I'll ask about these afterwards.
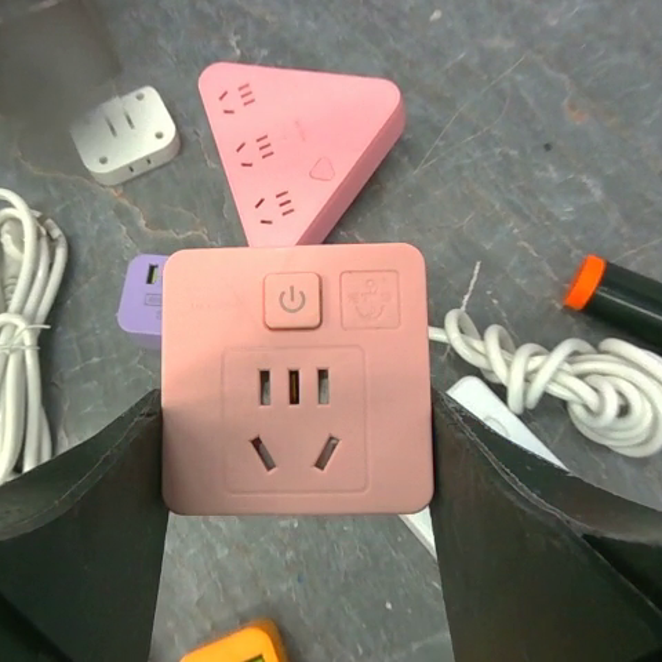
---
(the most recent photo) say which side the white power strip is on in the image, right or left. left
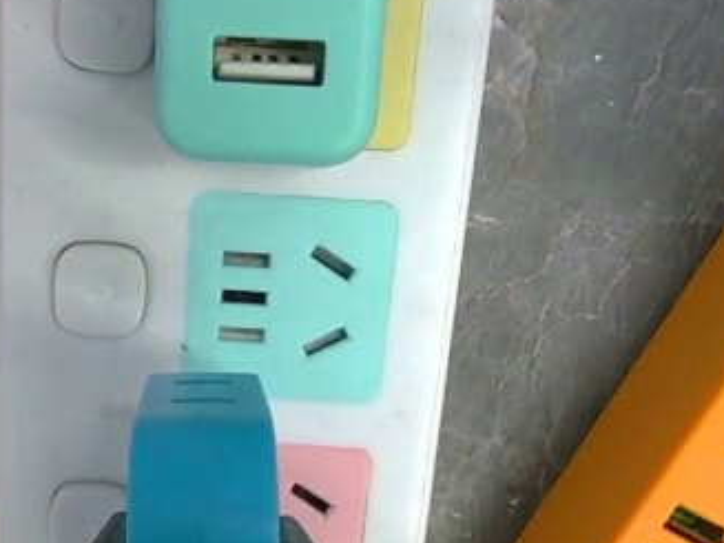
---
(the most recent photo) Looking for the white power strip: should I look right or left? left
